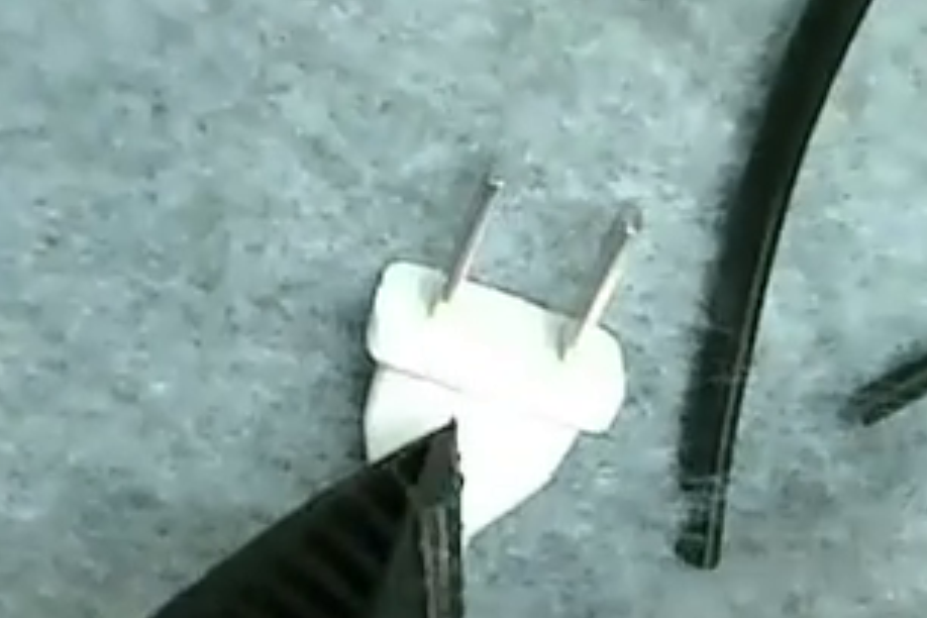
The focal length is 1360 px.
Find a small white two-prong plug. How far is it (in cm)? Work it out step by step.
Position in the image: (495, 374)
Endpoints: (375, 376), (626, 385)
Size in pixels = √((626 − 375)² + (385 − 376)²) = 251 px
True size ≈ 2.4 cm
Distance from the camera = focal length × true size / size in pixels = 1360 × 2.4 / 251 = 13.0 cm
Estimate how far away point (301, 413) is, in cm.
13.7
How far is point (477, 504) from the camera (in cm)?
13.7
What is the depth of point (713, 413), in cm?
13.7
